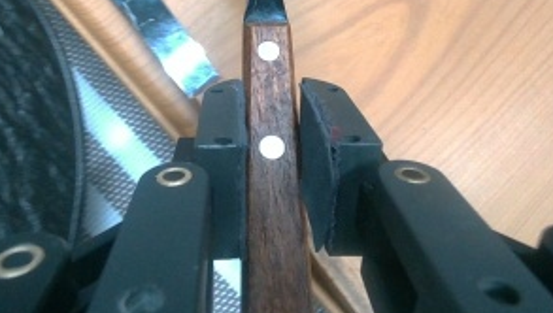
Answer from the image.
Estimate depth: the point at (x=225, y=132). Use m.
0.088 m.
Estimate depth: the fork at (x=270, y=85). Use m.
0.112 m.
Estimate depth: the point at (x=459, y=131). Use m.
0.190 m.
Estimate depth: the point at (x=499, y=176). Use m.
0.190 m.
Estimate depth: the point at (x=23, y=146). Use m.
0.162 m.
